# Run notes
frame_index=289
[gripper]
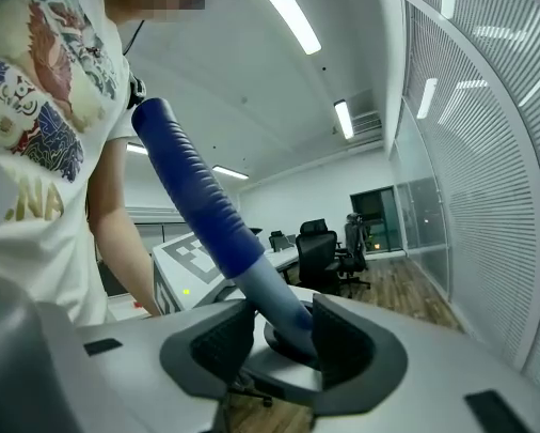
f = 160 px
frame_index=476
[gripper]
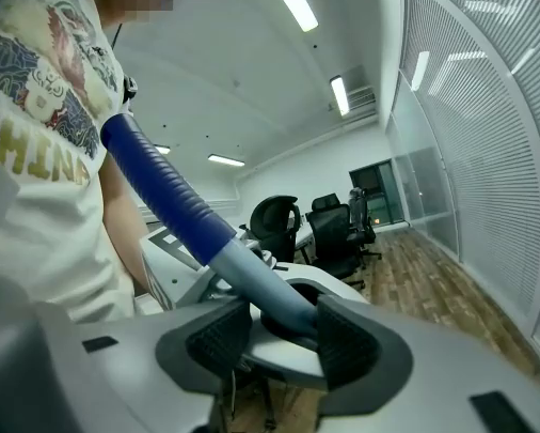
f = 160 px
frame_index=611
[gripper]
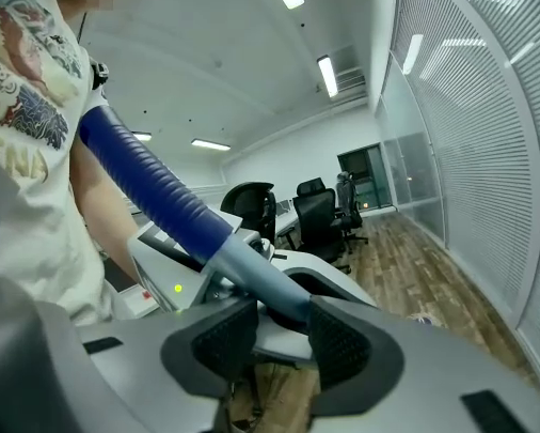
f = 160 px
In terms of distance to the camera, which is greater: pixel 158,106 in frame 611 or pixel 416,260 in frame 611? Pixel 158,106 in frame 611.
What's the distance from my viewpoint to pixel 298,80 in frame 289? Roughly 7.7 ft.
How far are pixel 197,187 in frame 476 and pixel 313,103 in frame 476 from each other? Roughly 12.2 ft.
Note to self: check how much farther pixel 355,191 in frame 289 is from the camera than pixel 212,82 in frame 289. Roughly 6.0 ft.
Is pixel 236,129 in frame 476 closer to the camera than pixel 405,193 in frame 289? No.
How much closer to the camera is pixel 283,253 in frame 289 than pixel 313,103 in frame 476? 3.2 ft.
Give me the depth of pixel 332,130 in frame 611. Roughly 12.6 ft.
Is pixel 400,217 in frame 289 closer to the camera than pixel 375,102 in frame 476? No.
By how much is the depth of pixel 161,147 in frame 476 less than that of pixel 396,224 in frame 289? 3.3 ft.
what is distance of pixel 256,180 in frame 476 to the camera Roughly 17.6 ft.
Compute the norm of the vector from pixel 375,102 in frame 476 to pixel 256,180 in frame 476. Roughly 13.3 ft.
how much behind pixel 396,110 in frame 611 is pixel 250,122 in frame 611 Roughly 8.0 ft.
